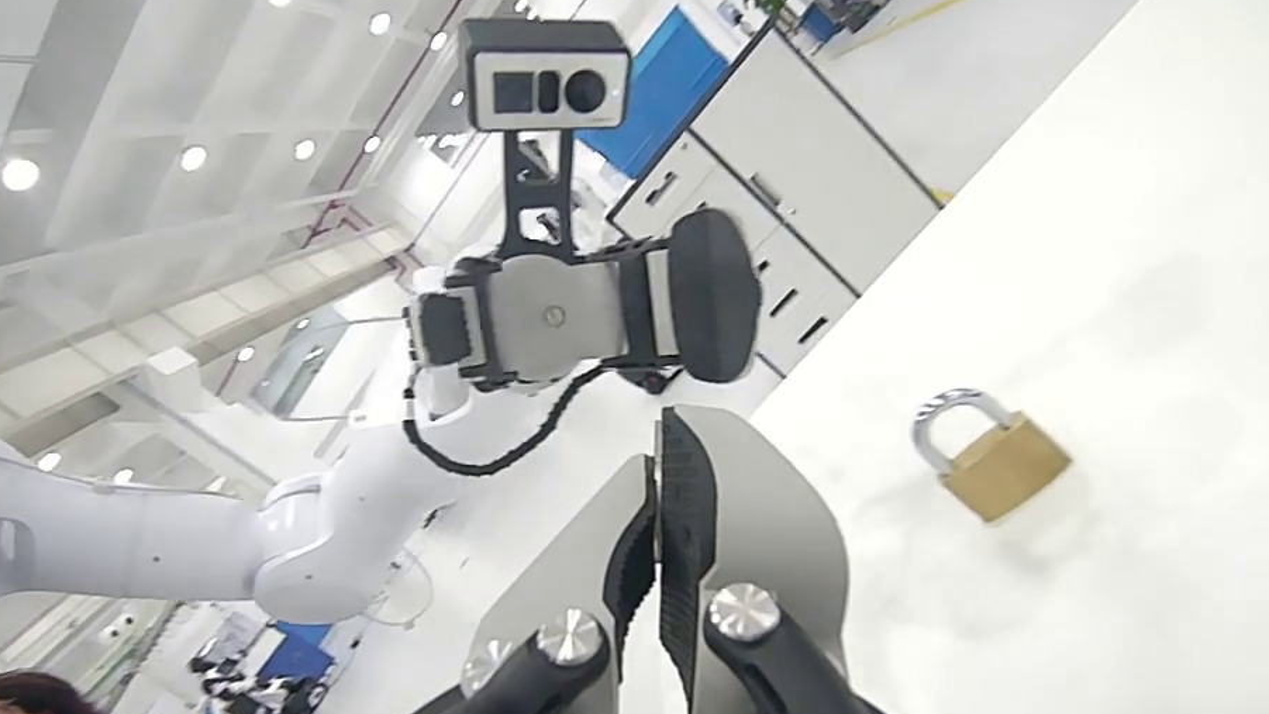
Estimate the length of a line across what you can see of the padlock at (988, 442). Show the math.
Real size ≈ 4.3 cm
Opposite edges: (945, 486), (1019, 412)
Size in the image = sqrt((1019 - 945)^2 + (486 - 412)^2) = 105 px
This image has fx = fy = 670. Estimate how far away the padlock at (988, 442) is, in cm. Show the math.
Depth = focal length * real size / size in the image = 670 * 4.3 / 105 = 27.4 cm
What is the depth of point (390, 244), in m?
6.378
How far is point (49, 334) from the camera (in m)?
4.354
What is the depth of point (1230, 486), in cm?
21.6
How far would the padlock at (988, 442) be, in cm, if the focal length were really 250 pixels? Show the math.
Depth = focal length * real size / size in the image = 250 * 4.3 / 105 = 10.2 cm
